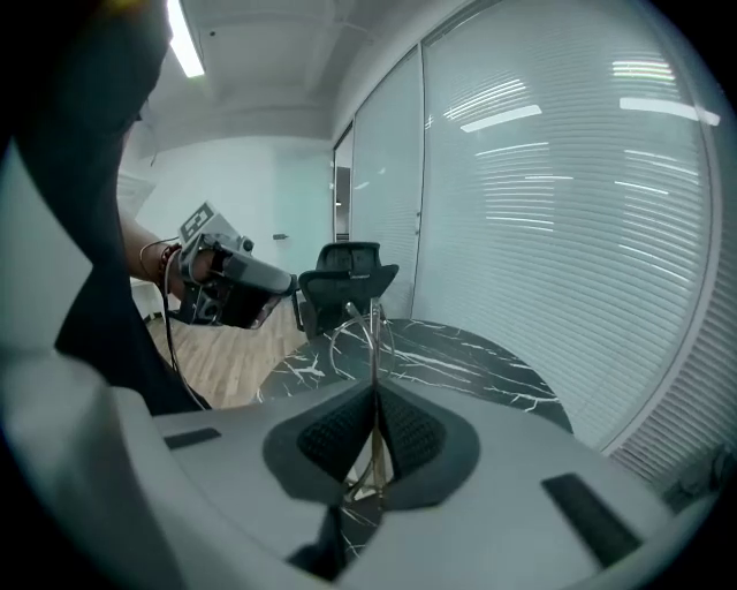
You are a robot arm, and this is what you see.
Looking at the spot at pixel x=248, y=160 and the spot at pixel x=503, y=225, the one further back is the spot at pixel x=248, y=160.
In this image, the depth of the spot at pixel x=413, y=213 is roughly eight hundred seventy-seven millimetres.
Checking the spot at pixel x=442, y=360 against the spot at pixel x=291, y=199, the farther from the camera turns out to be the spot at pixel x=291, y=199.
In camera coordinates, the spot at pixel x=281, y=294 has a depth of one hundred seventy-four millimetres.
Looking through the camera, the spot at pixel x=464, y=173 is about five hundred seventy-seven millimetres away.
